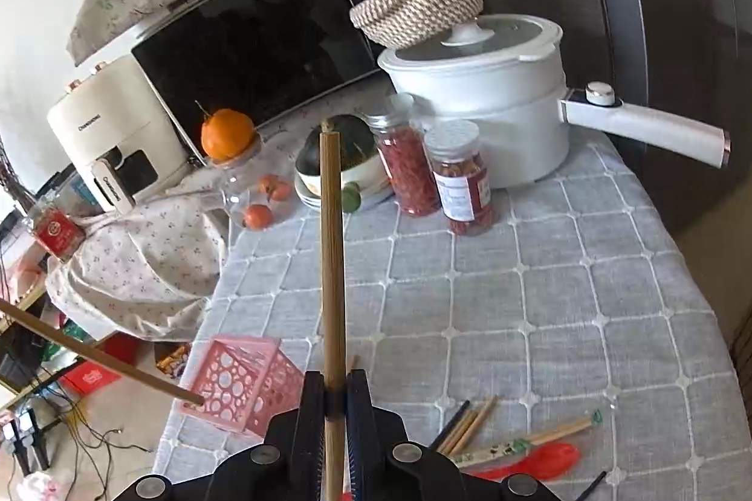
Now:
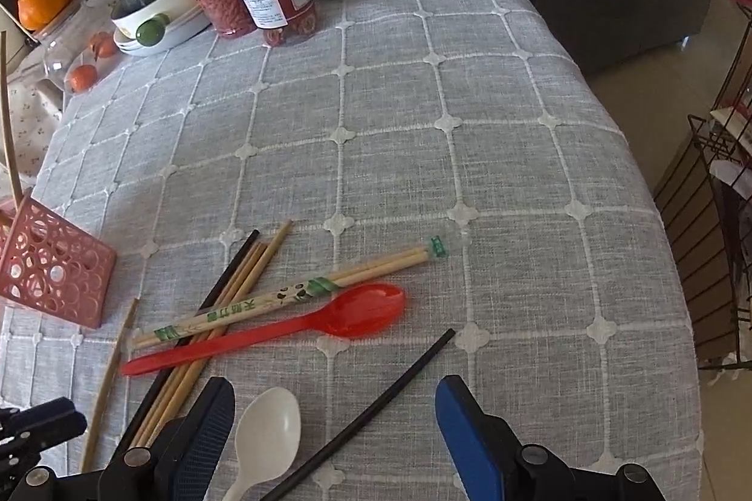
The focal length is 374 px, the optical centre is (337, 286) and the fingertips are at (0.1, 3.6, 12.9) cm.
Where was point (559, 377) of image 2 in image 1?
[668, 496]
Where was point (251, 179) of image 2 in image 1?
[458, 358]
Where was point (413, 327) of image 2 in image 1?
[580, 471]
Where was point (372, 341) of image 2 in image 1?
[554, 482]
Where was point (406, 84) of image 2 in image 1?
[570, 285]
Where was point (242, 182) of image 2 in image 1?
[451, 360]
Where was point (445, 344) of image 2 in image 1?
[600, 481]
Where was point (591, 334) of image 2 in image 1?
[688, 466]
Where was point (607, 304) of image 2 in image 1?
[699, 445]
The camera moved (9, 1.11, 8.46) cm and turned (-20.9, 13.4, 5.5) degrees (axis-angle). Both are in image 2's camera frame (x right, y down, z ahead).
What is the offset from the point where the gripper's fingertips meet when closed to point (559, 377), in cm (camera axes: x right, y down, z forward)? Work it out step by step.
Match in image 1: (668, 496)
Lens distortion: too large to triangulate
Depth ≈ 15.6 cm
Right of the camera ≈ 10.9 cm
Down from the camera ≈ 4.5 cm
From the fingertips = (right, down, depth) − fingertips = (10.9, 4.5, 15.6) − (0.1, 3.6, 12.9) = (10.8, 0.9, 2.7) cm
Between the fingers? no
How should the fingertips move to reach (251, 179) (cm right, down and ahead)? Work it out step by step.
Match in image 1: (458, 358)
Lens distortion: too large to triangulate
Depth ≈ 24.5 cm
Right of the camera ≈ -5.9 cm
Down from the camera ≈ -7.4 cm
From the fingertips = (right, down, depth) − fingertips = (-5.9, -7.4, 24.5) − (0.1, 3.6, 12.9) = (-6.0, -11.0, 11.6) cm
Between the fingers? no
